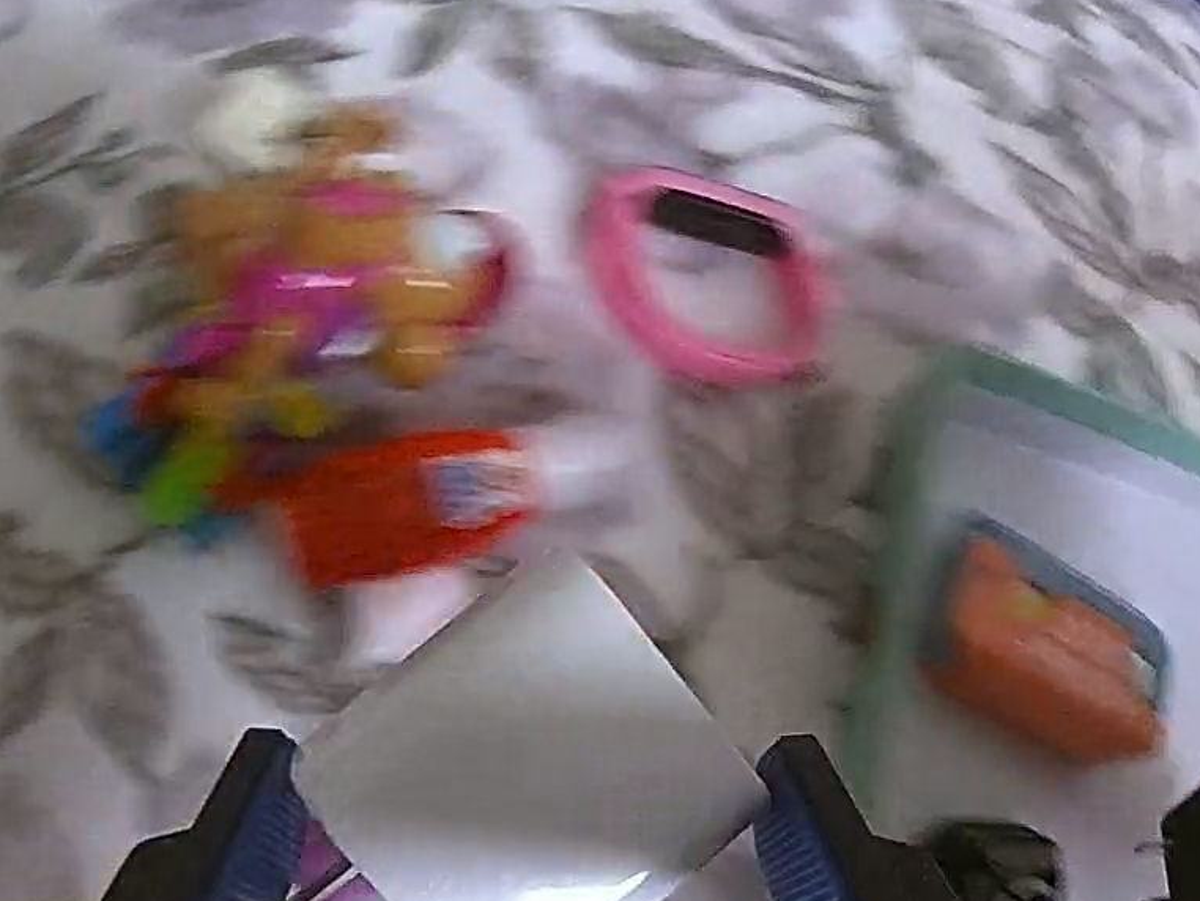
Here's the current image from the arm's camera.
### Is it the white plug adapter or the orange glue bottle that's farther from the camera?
the orange glue bottle

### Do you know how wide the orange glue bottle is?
2.7 cm

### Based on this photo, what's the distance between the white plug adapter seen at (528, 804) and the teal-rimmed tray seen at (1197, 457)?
22.3 cm

